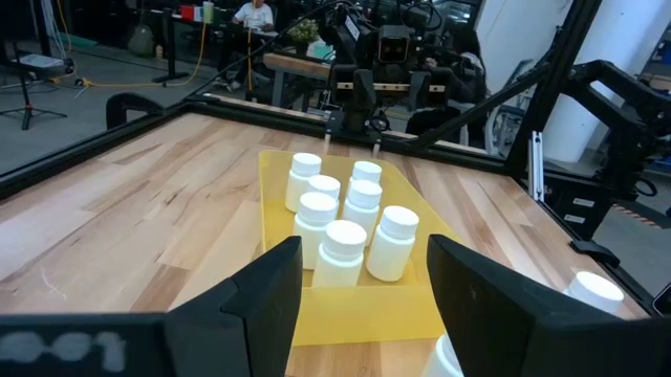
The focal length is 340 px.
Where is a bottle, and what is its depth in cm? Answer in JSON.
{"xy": [394, 230], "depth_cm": 32.5}
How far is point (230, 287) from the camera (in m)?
0.071
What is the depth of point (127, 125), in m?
0.561
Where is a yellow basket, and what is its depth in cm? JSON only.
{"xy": [379, 310], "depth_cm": 25.7}
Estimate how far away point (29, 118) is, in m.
2.367
